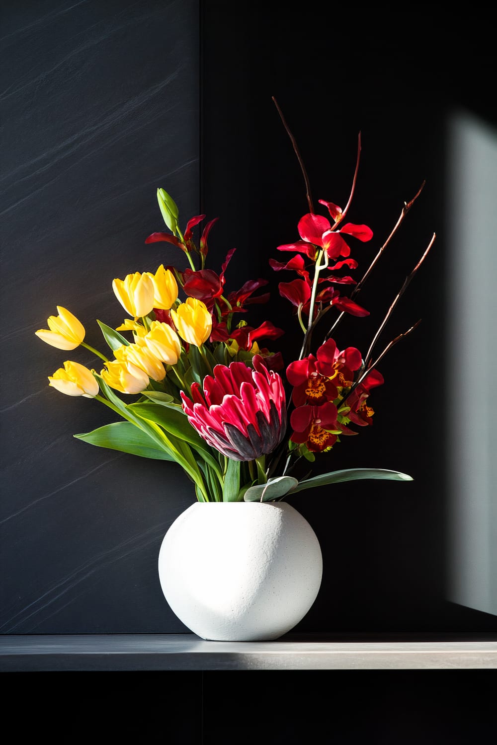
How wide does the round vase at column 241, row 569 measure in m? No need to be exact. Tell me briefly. About 0.2 meters.
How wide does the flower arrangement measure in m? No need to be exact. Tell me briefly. About 0.5 meters.
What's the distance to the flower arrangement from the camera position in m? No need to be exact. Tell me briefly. It's roughly 1.3 meters from the lens.
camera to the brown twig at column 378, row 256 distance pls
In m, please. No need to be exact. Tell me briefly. It's about 1.3 meters away.
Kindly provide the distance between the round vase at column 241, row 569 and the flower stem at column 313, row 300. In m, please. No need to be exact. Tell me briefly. About 0.3 meters.
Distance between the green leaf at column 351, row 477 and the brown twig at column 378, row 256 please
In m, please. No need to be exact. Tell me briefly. Roughly 0.3 meters.
